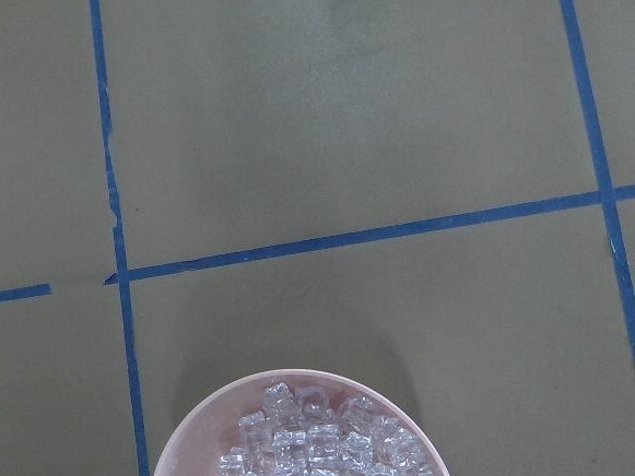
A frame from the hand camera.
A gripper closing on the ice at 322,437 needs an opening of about 2.2 cm.
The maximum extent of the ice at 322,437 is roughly 3.1 cm.
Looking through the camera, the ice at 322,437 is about 37.8 cm away.
